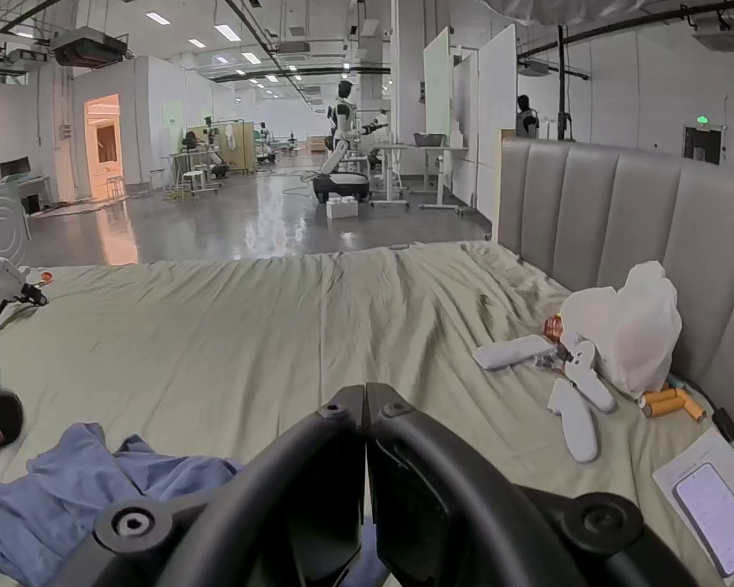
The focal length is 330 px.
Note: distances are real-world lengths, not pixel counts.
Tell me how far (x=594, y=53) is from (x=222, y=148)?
879.2cm

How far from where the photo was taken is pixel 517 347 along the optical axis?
0.532 meters

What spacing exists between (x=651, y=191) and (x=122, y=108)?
7.876 m

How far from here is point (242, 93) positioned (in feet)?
19.453

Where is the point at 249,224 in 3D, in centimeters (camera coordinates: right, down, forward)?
(-127.0, -71.4, 336.8)

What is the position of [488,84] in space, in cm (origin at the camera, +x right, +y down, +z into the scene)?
(113.8, -190.7, 250.0)

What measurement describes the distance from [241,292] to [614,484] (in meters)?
0.810

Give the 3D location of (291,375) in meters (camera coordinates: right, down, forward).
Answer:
(-0.120, 0.133, 0.515)

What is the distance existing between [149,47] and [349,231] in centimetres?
677.0

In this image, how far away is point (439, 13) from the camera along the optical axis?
168.63 inches

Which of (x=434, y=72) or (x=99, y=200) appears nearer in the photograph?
(x=434, y=72)

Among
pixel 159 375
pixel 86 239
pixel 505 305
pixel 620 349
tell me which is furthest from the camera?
pixel 86 239

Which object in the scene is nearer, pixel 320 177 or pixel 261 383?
pixel 261 383

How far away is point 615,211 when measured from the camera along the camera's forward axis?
1.700ft

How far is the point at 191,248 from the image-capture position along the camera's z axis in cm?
274.7

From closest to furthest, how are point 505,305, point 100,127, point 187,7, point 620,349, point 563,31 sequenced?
point 620,349, point 505,305, point 563,31, point 187,7, point 100,127

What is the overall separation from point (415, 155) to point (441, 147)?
5.081 feet

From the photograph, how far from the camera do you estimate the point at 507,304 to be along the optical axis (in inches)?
26.12

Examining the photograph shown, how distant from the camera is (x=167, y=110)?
17.859ft

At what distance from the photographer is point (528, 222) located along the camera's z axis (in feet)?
2.742

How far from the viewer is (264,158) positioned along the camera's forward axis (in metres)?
6.172

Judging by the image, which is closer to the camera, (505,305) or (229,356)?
(229,356)

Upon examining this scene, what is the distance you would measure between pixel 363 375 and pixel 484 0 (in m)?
1.175
